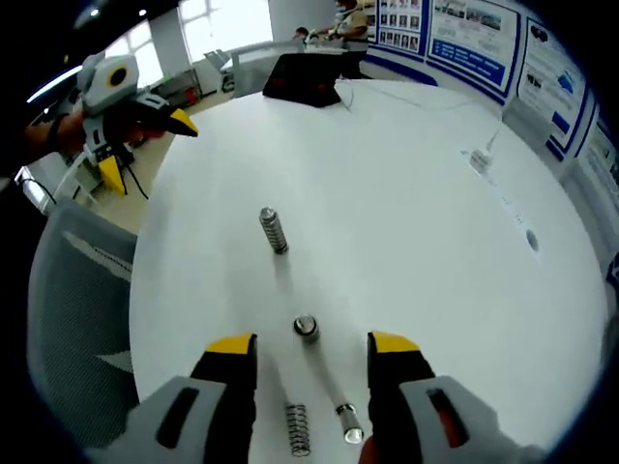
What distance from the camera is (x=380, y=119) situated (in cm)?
34.7

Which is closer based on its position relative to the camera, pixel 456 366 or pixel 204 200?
pixel 456 366

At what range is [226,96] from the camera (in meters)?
2.681

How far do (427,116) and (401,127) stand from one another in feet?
0.442

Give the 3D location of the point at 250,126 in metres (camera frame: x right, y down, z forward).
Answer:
(-0.127, -0.233, 0.359)

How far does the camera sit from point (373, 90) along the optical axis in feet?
1.519

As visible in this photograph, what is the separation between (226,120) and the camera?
0.397 m

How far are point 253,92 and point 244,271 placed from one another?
1.274m

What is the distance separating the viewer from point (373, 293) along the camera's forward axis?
174 mm

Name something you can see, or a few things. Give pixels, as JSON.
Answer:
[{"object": "loose spring", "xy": [297, 426]}]

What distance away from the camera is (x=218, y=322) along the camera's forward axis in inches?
6.54

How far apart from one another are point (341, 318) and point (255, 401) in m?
0.108

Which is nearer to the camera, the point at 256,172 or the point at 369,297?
the point at 369,297

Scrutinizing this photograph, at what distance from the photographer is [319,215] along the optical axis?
0.224m

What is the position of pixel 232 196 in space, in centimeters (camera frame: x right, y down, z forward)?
(-10.6, -5.6, 24.9)

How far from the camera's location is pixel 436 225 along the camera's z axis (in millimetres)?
208

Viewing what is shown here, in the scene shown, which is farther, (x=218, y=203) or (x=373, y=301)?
(x=218, y=203)

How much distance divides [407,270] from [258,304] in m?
0.146
